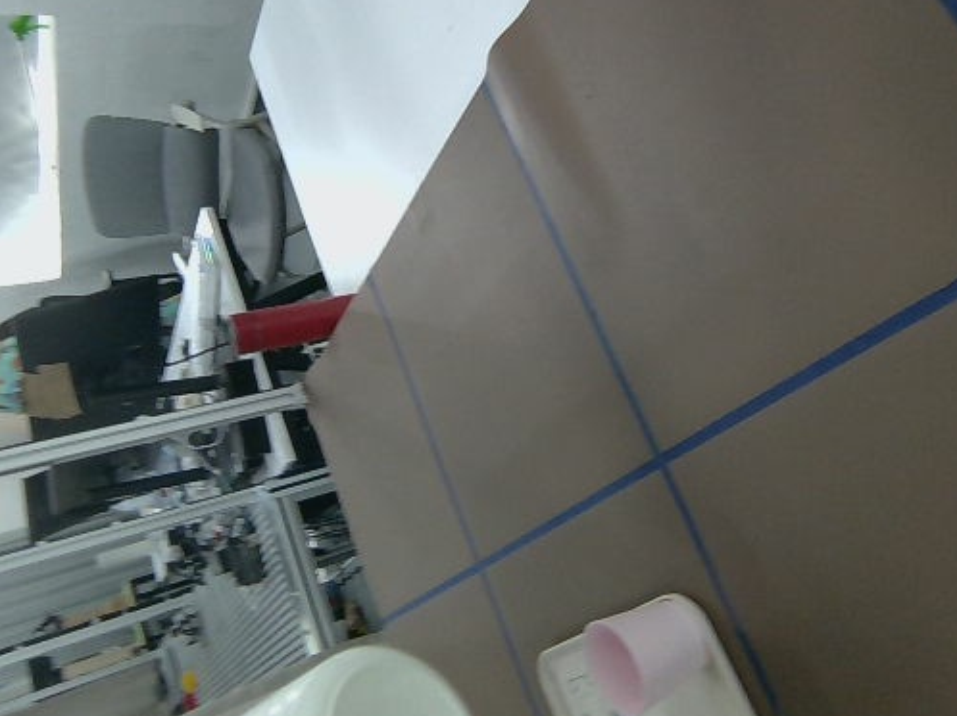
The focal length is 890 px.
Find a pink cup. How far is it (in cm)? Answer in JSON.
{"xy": [642, 649], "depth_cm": 67.0}
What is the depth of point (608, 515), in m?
0.815
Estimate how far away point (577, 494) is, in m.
0.851
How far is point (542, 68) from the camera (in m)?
0.786
